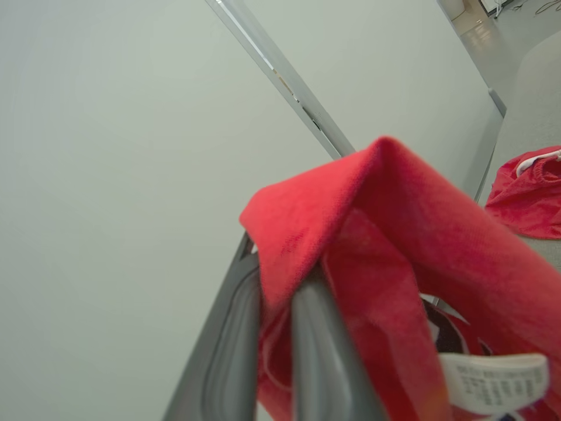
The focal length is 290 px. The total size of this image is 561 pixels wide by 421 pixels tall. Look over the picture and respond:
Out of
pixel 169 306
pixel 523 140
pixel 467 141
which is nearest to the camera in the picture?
pixel 169 306

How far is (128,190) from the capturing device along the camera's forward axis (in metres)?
0.470

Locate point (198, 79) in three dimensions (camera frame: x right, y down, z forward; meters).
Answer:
(-0.171, -0.275, 0.575)

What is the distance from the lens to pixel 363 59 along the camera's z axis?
860 mm

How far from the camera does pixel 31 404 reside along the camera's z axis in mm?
362

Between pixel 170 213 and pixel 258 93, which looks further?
pixel 258 93

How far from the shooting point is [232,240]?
1.842 ft

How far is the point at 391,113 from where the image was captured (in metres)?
0.887

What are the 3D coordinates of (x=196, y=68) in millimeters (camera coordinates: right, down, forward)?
(-177, -299, 576)

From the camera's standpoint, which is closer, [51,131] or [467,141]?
[51,131]

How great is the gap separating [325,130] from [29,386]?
761 millimetres

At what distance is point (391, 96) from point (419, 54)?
279 mm

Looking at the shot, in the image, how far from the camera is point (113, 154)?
0.464 metres

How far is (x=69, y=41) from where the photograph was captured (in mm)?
456

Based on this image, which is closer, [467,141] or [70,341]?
[70,341]

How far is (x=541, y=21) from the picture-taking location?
84.91 inches

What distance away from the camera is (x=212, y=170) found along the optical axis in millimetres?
563

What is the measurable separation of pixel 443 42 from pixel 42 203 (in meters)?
1.406

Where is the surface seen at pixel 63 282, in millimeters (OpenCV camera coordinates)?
(-322, 108, 401)

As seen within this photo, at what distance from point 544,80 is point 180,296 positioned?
1091mm

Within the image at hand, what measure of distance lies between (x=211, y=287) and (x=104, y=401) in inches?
9.11

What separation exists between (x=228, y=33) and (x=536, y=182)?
666 mm

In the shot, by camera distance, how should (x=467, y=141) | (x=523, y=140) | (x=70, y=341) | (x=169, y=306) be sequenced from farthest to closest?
(x=467, y=141)
(x=523, y=140)
(x=169, y=306)
(x=70, y=341)
